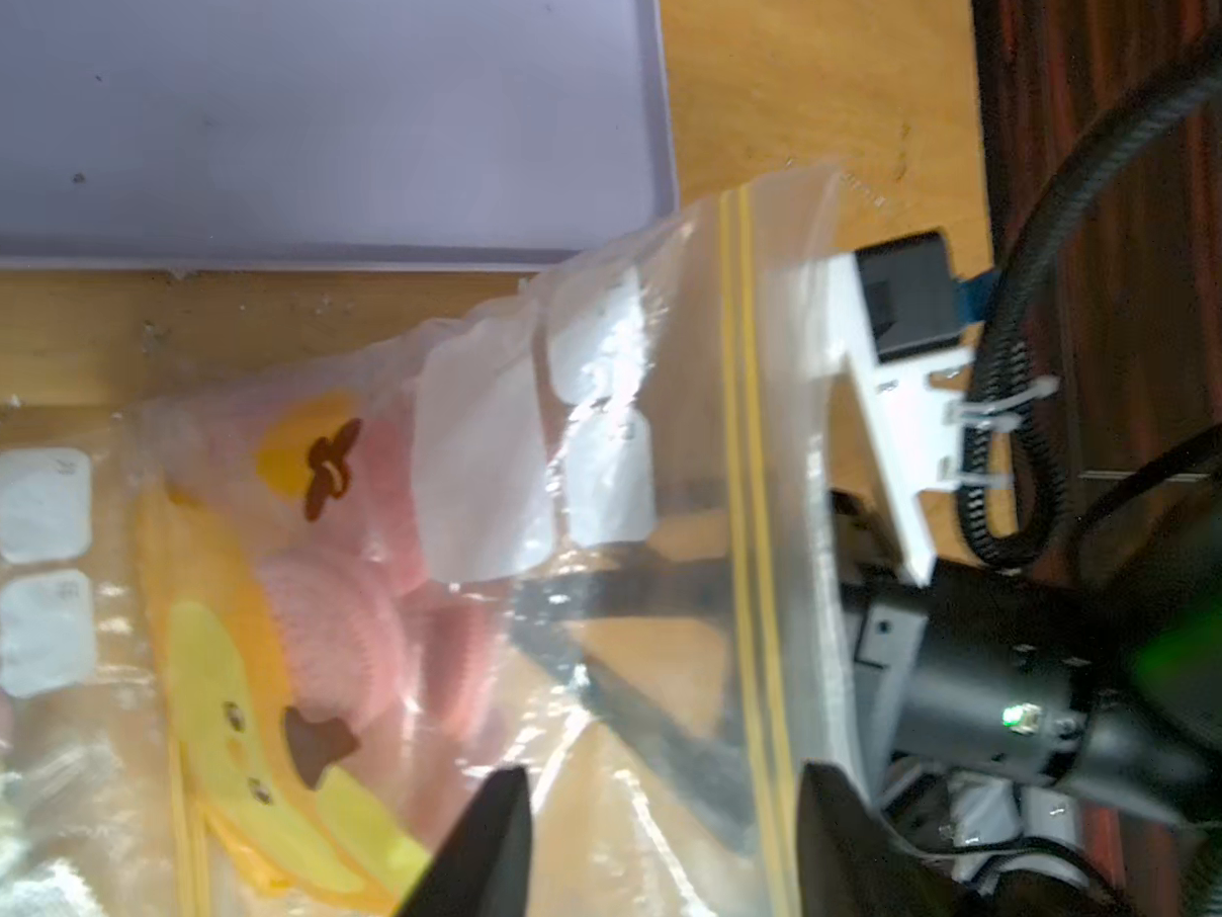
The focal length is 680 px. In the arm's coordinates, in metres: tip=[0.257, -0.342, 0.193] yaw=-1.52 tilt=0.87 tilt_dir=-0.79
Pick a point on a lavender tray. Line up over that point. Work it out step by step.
Lavender tray: at (131, 10)
Where the gripper would land: (296, 606)
Gap right in the image ≈ -0.052 m
Gap up in the image ≈ 0.172 m
Image right, in the arm's axes = (cos(yaw), sin(yaw)) = (cos(-1.52), sin(-1.52)) = (0.051, -0.999)
Image up, in the arm's axes = (-sin(yaw), cos(yaw)) = (0.999, 0.051)
Move = gap right * image right + gap up * image up = -0.052 * (0.051, -0.999) + 0.172 * (0.999, 0.051) = (0.169, 0.061) m
Goal = tip + move = (0.257, -0.342) + (0.169, 0.061) = (0.426, -0.281) m
Length of the move = sqrt(0.169^2 + 0.061^2) = 0.180 m
Lined up to begin with (within 0.02 m)? 0.180 >= 0.02, so no
